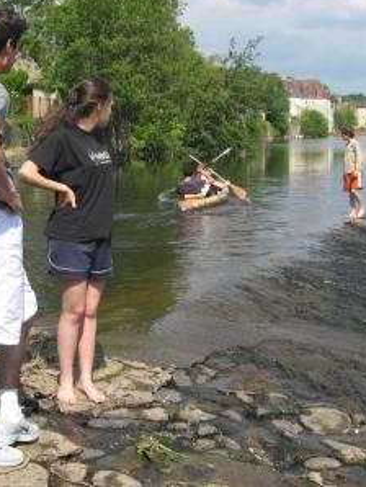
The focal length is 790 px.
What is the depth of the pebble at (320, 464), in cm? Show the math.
Endpoints: (303, 464), (341, 464)
Real size ≈ 20.5 cm
Apparent size = 341 - 303 = 38 px
Distance from the camera = focal length × real size / apparent size = 790 × 20.5 / 38 = 426.2 cm
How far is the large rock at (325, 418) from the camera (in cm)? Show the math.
Endpoints: (299, 420), (351, 420)
Real size ≈ 32.1 cm
Apparent size = 351 - 299 = 52 px
Distance from the camera = focal length × real size / apparent size = 790 × 32.1 / 52 = 487.7 cm
